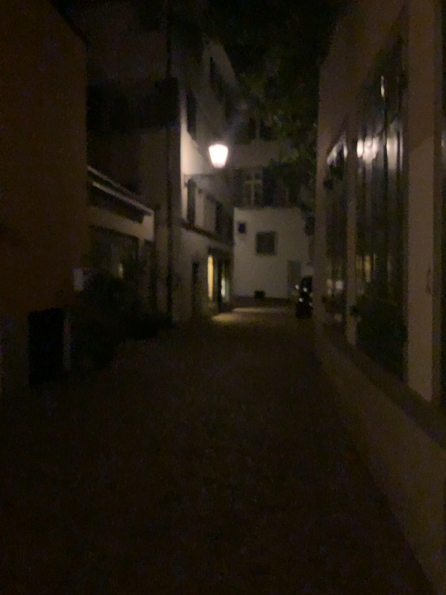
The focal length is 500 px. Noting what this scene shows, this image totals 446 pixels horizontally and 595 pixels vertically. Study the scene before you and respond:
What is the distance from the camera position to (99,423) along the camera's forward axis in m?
4.97

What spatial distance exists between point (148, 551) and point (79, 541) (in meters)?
0.43

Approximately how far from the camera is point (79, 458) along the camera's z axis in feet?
13.5

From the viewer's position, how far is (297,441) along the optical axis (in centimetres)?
451

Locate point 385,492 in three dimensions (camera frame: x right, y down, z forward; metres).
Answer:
(1.07, 1.32, 3.31)

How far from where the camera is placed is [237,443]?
447cm

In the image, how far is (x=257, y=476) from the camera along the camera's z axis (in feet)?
12.4

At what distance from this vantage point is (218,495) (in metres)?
3.46

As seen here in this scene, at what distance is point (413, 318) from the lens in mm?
2828

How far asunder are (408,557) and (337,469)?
1196 millimetres

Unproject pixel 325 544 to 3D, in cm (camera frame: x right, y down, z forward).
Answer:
(58, 141, 282)

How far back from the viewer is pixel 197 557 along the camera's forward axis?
2.71 metres

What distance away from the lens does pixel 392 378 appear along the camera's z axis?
316cm

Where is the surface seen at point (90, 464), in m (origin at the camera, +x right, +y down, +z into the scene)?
(-1.04, 1.37, 3.97)

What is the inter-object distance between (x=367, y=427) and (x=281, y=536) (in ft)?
4.71
